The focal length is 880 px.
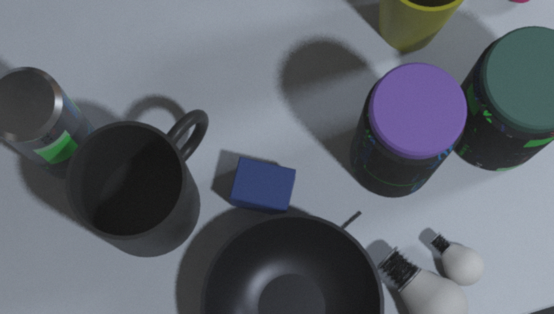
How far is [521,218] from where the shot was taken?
707 millimetres

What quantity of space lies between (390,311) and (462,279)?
63mm

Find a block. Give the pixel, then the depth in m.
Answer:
[262,186], 0.674 m

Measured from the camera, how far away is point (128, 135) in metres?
0.643

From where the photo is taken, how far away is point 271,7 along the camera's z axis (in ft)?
2.453

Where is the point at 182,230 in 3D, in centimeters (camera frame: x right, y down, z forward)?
(-7.1, 5.6, 66.4)

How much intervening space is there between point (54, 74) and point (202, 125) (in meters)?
0.153

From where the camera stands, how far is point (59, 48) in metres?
0.740

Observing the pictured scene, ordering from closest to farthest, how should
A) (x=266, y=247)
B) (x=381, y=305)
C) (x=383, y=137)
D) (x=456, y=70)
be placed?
1. (x=383, y=137)
2. (x=381, y=305)
3. (x=266, y=247)
4. (x=456, y=70)

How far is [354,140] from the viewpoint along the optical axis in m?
0.666

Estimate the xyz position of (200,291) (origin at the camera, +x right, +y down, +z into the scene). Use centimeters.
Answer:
(-6.1, 10.6, 69.5)

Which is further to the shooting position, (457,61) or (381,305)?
(457,61)

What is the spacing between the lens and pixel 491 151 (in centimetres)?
65.8

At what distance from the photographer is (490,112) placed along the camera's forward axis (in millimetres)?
609

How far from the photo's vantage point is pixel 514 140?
24.27 inches

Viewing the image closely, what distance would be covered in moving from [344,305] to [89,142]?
0.232 m

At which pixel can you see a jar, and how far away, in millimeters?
(509, 101), 594 millimeters

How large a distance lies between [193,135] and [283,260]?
0.122 m

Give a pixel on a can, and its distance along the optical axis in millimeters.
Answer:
(40, 119), 588 millimeters

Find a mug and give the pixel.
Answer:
(137, 184)
